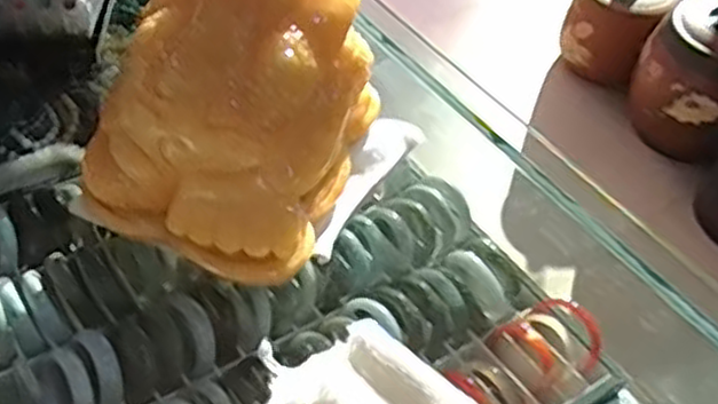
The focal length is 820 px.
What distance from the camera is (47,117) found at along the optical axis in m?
0.817

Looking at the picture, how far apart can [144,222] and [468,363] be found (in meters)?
0.295

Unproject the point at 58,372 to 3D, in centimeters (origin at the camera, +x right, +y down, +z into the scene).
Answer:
(-23.4, 13.4, 61.9)

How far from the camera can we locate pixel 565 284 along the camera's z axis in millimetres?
1760

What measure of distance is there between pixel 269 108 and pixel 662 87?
149.8cm

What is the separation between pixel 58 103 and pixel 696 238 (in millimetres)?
1521

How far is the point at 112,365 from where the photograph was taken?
62.0 centimetres

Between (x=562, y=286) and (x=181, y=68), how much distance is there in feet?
4.402

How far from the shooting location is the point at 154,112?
1.877 ft

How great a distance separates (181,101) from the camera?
1.879ft

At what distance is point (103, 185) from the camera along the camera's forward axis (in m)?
0.614

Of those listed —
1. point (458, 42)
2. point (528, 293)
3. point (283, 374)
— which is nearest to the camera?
point (283, 374)

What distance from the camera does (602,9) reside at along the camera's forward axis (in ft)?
6.718

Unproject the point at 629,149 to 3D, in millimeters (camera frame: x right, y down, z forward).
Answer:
(622, -124, 1982)

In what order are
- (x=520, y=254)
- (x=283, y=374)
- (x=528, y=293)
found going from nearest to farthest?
(x=283, y=374), (x=528, y=293), (x=520, y=254)

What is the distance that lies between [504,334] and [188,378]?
284 millimetres

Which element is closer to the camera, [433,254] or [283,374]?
[283,374]

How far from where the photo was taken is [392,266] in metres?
0.747

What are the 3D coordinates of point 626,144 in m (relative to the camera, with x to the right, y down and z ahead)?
(0.620, -0.135, 1.992)

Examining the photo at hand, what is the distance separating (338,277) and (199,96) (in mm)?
236

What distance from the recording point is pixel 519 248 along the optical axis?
6.018 ft

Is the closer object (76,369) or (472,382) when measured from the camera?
(76,369)

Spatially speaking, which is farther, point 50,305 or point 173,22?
point 50,305
